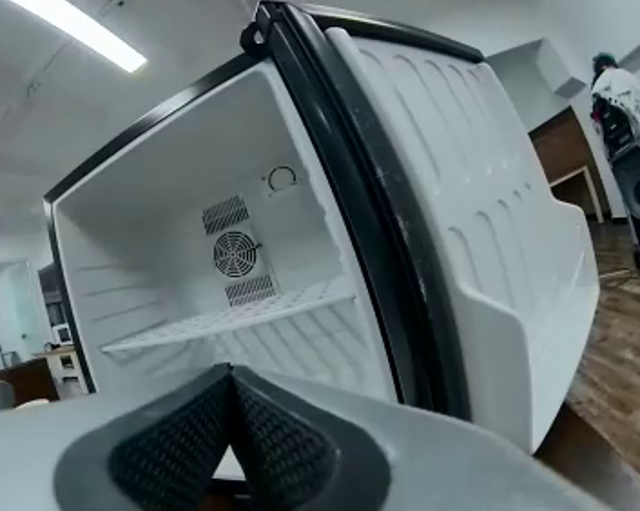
farther target (the point at (77, 62), the point at (111, 93))	The point at (111, 93).
camera depth of the point at (408, 87)	25 cm.
the point at (35, 269) range from camera	278 cm.
